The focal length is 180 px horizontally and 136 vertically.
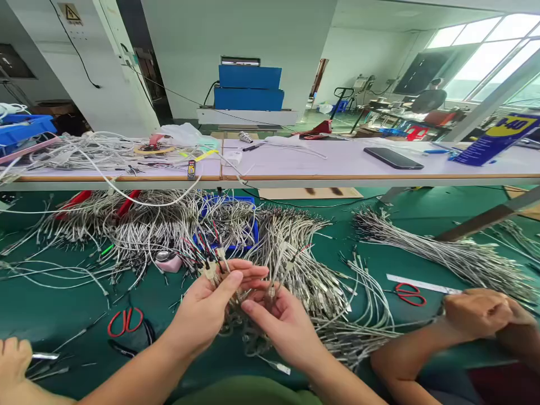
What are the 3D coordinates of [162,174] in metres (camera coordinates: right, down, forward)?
(-0.227, -0.080, 0.341)

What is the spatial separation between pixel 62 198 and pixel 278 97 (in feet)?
8.146

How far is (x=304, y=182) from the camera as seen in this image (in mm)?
427

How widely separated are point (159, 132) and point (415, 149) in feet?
2.566

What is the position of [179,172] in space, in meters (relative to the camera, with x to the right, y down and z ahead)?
(-0.195, -0.087, 0.352)

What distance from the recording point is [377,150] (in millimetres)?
587

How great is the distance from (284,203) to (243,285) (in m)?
0.708

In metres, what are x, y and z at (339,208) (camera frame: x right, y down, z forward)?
(0.367, 0.043, 1.016)

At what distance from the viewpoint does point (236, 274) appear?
23.1 centimetres

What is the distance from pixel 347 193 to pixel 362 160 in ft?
2.295

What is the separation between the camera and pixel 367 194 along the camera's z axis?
1.177 meters

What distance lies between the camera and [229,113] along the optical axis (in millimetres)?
2167

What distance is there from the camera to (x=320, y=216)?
0.932 metres

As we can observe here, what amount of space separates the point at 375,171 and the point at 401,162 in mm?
126

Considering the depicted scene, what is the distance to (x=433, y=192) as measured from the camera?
146.1cm

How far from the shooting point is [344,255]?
77.2 cm

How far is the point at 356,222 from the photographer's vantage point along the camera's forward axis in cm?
92.9
